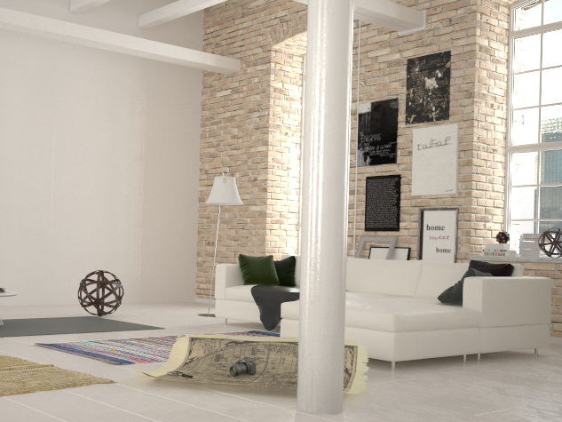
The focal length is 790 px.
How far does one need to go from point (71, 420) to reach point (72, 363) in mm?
1813

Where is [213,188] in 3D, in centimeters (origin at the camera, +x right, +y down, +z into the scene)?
(-80, -26, 932)

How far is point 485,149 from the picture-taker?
9256mm

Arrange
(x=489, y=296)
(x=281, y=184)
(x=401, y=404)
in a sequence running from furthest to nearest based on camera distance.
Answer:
(x=281, y=184) → (x=489, y=296) → (x=401, y=404)

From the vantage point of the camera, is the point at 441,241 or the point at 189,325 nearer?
the point at 189,325

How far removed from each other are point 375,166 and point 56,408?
6.74m

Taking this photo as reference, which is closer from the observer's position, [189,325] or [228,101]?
[189,325]

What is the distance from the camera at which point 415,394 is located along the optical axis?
4891mm

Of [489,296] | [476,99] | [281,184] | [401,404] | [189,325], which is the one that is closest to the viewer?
[401,404]

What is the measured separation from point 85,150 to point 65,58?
1309mm

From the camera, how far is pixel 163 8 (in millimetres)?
11238

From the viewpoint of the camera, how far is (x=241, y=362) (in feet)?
17.4

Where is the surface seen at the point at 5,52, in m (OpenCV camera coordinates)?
(-3.64, -2.11, 10.19)

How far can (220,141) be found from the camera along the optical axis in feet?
39.8

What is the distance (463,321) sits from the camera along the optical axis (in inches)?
248

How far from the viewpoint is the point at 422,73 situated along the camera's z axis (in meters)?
9.61

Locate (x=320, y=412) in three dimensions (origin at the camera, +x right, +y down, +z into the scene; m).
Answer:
(0.20, 1.04, 4.11)

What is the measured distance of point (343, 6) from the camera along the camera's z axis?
13.9ft

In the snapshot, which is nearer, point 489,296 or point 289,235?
point 489,296

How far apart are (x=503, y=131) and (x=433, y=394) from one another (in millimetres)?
5258

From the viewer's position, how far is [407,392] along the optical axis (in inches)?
194

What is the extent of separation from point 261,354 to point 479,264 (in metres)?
2.67

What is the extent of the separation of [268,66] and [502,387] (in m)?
7.14
